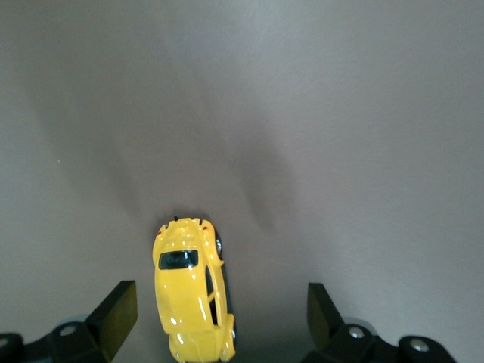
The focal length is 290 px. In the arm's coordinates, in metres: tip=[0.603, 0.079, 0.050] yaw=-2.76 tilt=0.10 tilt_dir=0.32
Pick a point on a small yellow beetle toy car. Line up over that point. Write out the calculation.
Small yellow beetle toy car: pixel (191, 291)
Where the gripper would land: (235, 255)
Offset right in the image: about -0.024 m
Offset up in the image: about -0.011 m
Image right, in the arm's axes = (cos(yaw), sin(yaw)) = (cos(-2.76), sin(-2.76)) = (-0.928, -0.372)
Image up, in the arm's axes = (-sin(yaw), cos(yaw)) = (0.372, -0.928)
Move = offset right * image right + offset up * image up = -0.024 * (-0.928, -0.372) + (-0.011) * (0.372, -0.928) = (0.018, 0.019) m
Goal = tip + move = (0.603, 0.079) + (0.018, 0.019) = (0.621, 0.098) m
Length of the move = sqrt(0.018^2 + 0.019^2) = 0.026 m
Already lined up (within 0.02 m)? 0.026 >= 0.02, so no
